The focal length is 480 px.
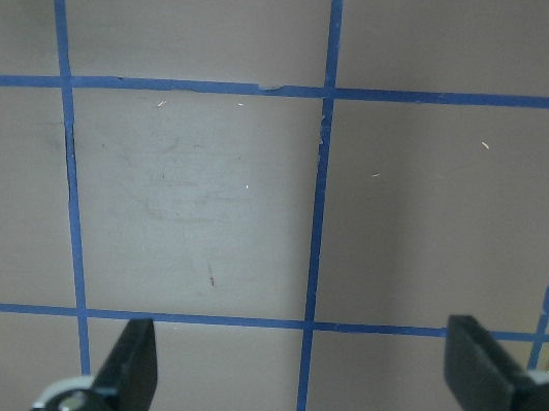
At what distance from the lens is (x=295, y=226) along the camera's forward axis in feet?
1.55

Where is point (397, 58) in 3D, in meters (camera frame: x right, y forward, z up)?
(0.108, 0.426, 0.130)

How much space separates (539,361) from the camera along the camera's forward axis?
0.51 m

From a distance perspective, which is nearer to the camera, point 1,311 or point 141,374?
point 141,374

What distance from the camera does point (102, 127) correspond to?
0.45 meters

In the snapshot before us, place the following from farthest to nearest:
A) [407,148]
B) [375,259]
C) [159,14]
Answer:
[375,259], [407,148], [159,14]

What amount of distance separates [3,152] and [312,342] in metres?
0.36

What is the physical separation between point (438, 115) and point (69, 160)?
346 millimetres

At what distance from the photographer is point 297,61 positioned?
1.405 feet

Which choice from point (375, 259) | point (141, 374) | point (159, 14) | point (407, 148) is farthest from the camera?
point (375, 259)

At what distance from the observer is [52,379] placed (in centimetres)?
52.9

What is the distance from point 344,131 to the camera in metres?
0.45

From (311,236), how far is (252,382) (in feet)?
0.59

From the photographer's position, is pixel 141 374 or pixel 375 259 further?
pixel 375 259

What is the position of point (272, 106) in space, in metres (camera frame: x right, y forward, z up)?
(-0.001, 0.440, 0.090)

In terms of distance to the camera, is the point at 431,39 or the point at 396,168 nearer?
the point at 431,39

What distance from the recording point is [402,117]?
0.44 meters

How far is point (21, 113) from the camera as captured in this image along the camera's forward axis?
0.44 m

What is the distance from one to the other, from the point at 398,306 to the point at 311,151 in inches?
7.31

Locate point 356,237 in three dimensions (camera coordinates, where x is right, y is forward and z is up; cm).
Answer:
(8.0, 47.5, -3.1)

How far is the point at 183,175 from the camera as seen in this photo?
46.0 cm

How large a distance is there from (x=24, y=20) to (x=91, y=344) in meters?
0.33

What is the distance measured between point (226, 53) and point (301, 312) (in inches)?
10.50
